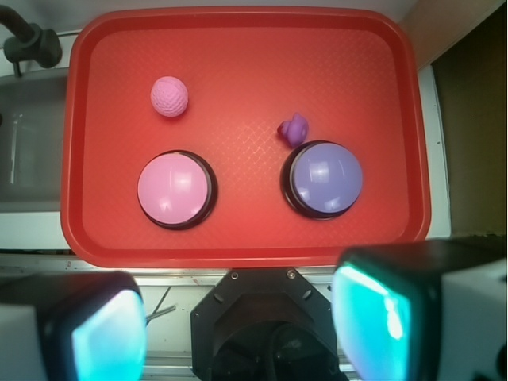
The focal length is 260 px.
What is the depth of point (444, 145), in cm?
31.2
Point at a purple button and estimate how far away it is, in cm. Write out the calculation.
Location: (324, 177)
Endpoints: (326, 141), (326, 217)
Span in pixels = 217 - 141 = 76 px
Real span ~ 7.8 cm
Distance from the camera = focal length * real span / span in pixels = 260 * 7.8 / 76 = 26.7 cm
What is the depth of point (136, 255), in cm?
28.0
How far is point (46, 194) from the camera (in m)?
0.29
